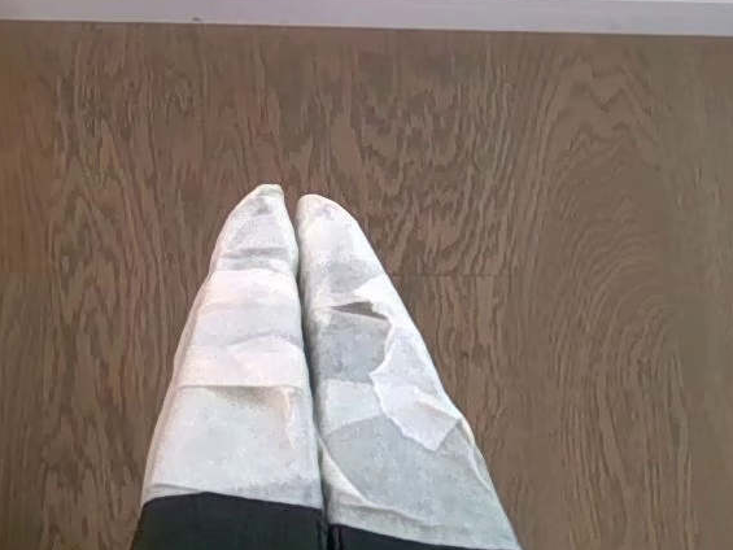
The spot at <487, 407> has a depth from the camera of 705 millimeters.
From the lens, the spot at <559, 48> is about 777 millimeters away.
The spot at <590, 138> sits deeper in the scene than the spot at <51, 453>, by 137 millimeters.
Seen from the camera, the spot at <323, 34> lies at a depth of 738 millimeters.
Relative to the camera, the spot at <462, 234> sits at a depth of 728 millimeters.
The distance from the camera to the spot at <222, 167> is 699 millimeters.
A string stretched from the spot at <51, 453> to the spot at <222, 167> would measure 272 millimeters.
